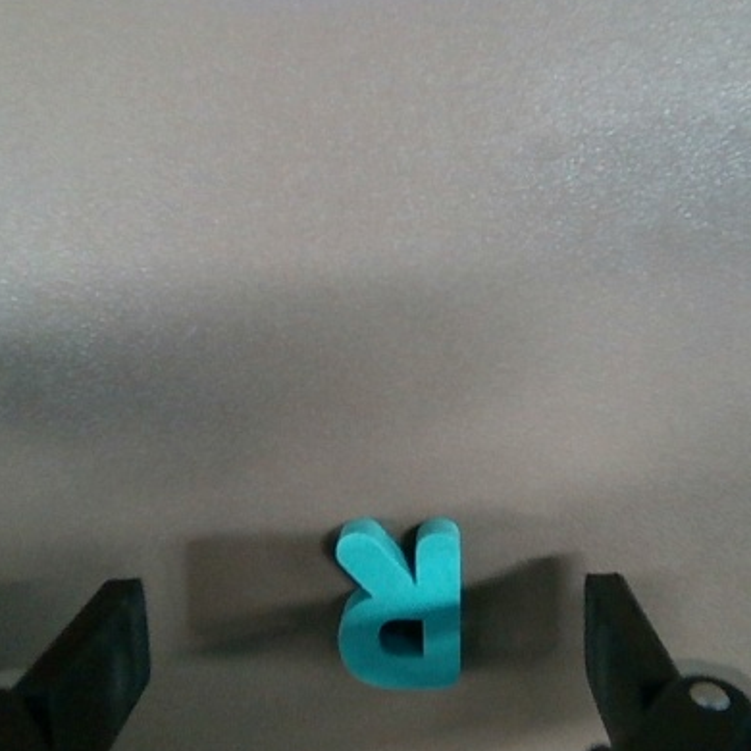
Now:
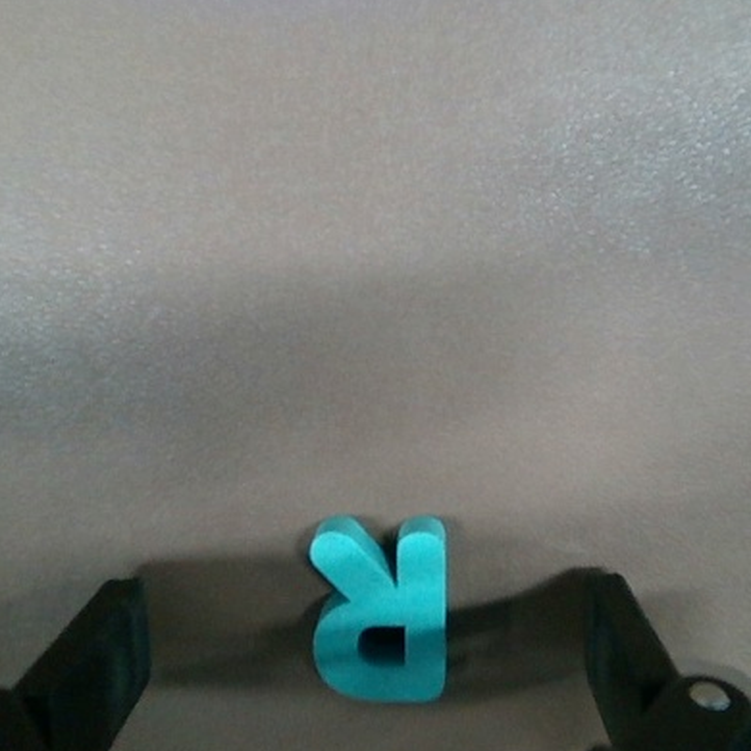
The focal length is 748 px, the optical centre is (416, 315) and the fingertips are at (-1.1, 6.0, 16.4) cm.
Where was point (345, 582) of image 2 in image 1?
[368, 580]
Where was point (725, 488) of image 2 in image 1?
[717, 491]
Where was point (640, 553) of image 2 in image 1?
[639, 552]
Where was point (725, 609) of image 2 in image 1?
[718, 604]
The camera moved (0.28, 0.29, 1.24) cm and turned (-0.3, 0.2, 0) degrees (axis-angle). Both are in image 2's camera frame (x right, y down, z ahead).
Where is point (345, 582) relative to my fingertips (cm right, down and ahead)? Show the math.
Same point in image 1: (368, 580)
Lens distortion: small
Corrected for the turn = (368, 580) rotated by (0.3, -0.2, 0) degrees = (365, 576)
Disparity in x = 365 - 345 = 20 px
Pixels from centre = 365 - 416 = -51 px
Depth = (focal length * move right - pixels from centre * move ahead) / disparity = (748 * 0.28 - (-51) * 1.24) / 20 = (209.44 - (-63.24)) / 20 = 272.68 / 20 = 13.6 cm
Right of the camera = (x - centre x) * depth / focal length = (345 - 416) * 13.6 / 748 = -1.3 cm
Down from the camera = (y - centre y) * depth / focal length = (582 - 315) * 13.6 / 748 = 4.9 cm
Offset = (right, down, depth) - fingertips = (-1.3, 4.9, 13.6) - (-1.1, 6.0, 16.4) = (-0.2, -1.1, -2.8) cm
Would closing now pinch that exact spot? maybe
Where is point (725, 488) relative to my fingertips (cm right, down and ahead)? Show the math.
Same point in image 1: (717, 491)
Lens distortion: small
Corrected for the turn = (717, 491) rotated by (0.3, -0.2, 0) degrees = (714, 487)
Disparity in x = 714 - 725 = -11 px
Pixels from centre = 714 - 416 = 298 px
Depth = (focal length * move right - pixels from centre * move ahead) / disparity = (748 * 0.28 - 298 * 1.24) / (-11) = (209.44 - 369.52) / (-11) = -160.08 / (-11) = 14.6 cm
Right of the camera = (x - centre x) * depth / focal length = (725 - 416) * 14.6 / 748 = 6.0 cm
Down from the camera = (y - centre y) * depth / focal length = (488 - 315) * 14.6 / 748 = 3.4 cm
Offset = (right, down, depth) - fingertips = (6.0, 3.4, 14.6) - (-1.1, 6.0, 16.4) = (7.1, -2.6, -1.8) cm
Would closing now pinch that exact spot? no
